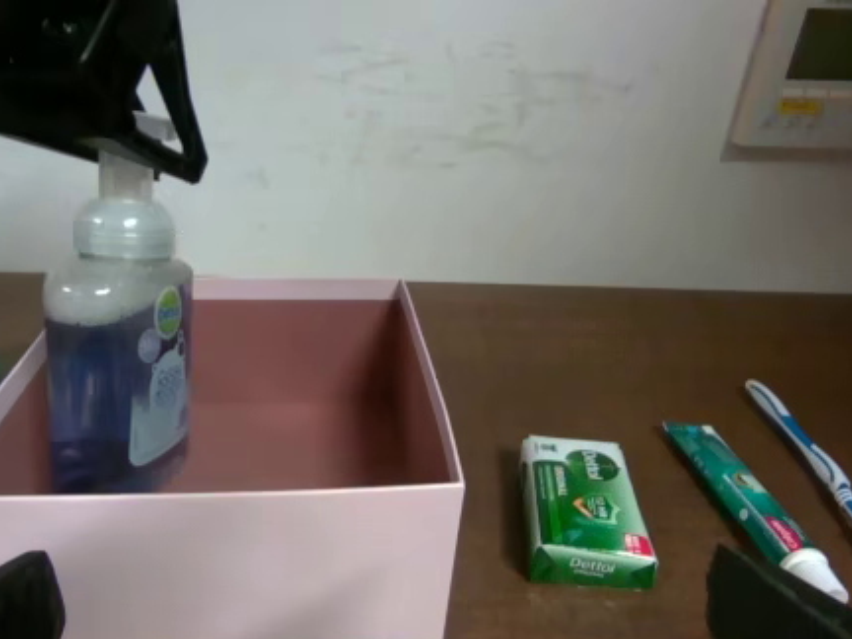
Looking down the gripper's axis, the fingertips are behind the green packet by 16.8 cm.
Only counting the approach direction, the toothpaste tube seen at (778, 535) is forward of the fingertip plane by 17.8 cm.
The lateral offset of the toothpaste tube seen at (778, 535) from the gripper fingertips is 20.2 cm right.
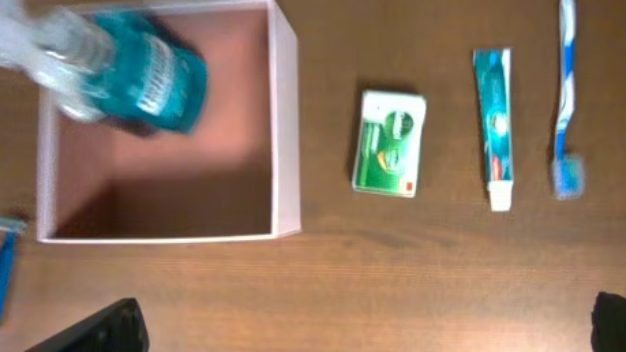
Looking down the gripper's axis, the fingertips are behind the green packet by 30.6 cm.
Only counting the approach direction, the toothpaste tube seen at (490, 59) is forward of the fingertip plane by 34.2 cm.
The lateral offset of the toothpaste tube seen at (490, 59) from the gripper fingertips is 12.1 cm right.
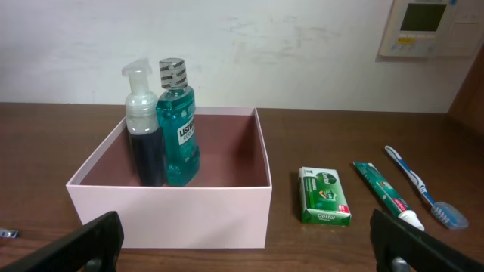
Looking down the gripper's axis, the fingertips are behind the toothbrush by 17.4 cm.
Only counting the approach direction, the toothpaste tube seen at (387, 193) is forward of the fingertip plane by 20.1 cm.
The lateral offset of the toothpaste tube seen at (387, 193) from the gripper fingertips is 20.2 cm right.
